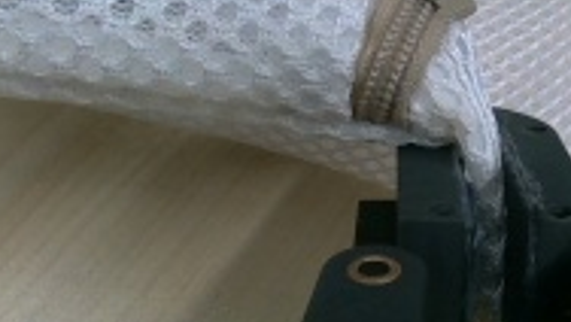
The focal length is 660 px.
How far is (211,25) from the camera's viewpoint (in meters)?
0.105

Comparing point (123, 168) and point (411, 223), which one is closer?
point (411, 223)

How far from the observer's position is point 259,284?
0.405 feet

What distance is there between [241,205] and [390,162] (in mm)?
39

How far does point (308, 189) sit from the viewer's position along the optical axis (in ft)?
0.431

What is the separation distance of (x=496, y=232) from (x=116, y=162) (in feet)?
0.245

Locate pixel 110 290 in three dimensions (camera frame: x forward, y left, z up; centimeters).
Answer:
(12.2, 2.9, -2.2)

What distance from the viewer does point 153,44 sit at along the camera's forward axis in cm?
10.6

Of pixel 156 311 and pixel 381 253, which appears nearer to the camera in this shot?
pixel 381 253

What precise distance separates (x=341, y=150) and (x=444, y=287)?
32 millimetres

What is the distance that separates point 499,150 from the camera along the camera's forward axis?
0.296ft

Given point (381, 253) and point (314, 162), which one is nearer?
point (381, 253)

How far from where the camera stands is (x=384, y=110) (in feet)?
0.296

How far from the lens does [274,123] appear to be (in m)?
0.113

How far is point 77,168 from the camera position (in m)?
0.132

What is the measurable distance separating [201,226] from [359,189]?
30 millimetres

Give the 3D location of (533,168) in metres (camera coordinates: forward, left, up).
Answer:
(0.083, -0.032, -0.001)

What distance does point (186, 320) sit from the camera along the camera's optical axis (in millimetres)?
120

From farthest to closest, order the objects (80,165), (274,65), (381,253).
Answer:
(80,165), (274,65), (381,253)

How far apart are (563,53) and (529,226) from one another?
83 millimetres

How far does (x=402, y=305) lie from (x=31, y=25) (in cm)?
7.3

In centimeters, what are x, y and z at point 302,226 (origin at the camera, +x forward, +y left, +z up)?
(12.8, -0.4, -1.2)

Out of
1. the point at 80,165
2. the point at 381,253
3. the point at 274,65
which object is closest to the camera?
the point at 381,253
